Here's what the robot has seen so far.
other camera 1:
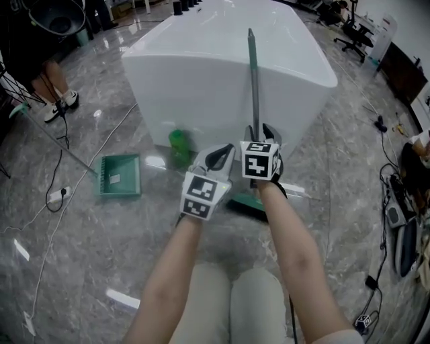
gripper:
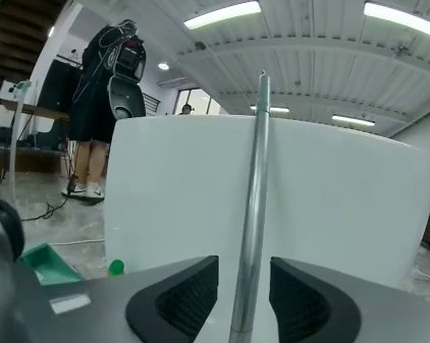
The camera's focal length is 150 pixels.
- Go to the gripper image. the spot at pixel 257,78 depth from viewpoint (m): 3.4
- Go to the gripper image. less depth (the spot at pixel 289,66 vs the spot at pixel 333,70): spot at pixel 333,70
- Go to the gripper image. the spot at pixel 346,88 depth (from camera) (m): 2.4
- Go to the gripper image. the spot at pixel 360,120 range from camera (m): 2.8
